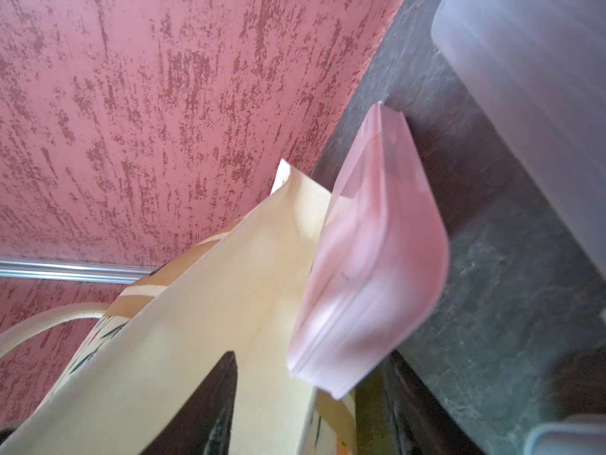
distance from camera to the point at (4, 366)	0.529 m
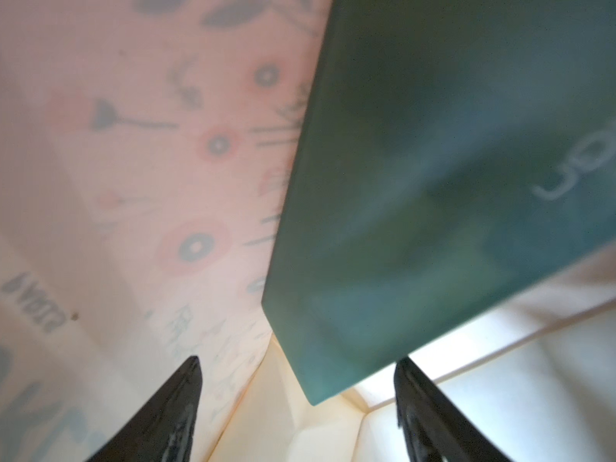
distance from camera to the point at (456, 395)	0.186 m
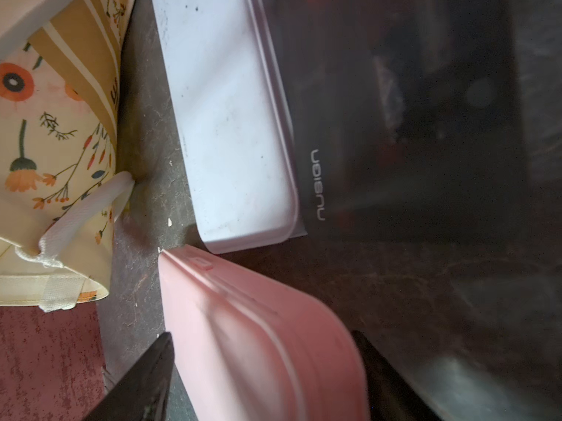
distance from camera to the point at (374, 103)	0.084 m
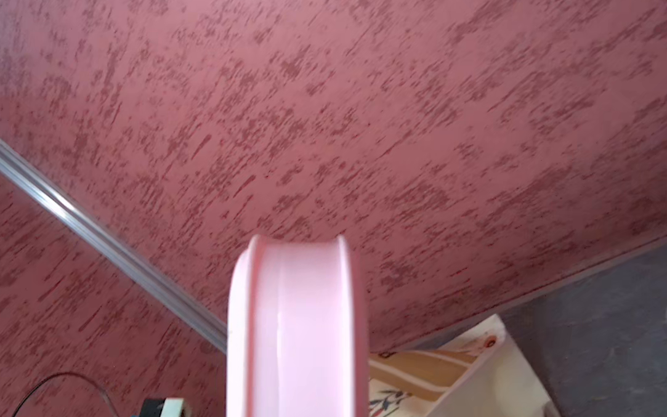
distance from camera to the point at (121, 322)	0.777 m
